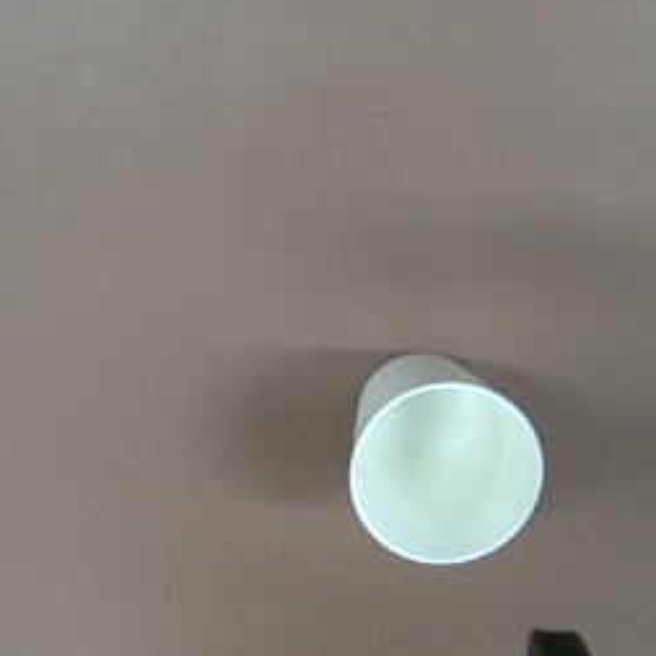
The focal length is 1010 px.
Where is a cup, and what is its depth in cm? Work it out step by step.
Pixel: (478, 486)
Edges: (354, 449), (542, 474)
Apparent size = sqrt((542 - 354)^2 + (474 - 449)^2) = 190 px
Real size ≈ 7.9 cm
Distance from the camera = focal length * real size / apparent size = 1010 * 7.9 / 190 = 42.0 cm
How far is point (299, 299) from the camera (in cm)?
47.0
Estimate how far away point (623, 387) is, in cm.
48.1
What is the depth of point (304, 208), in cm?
46.1
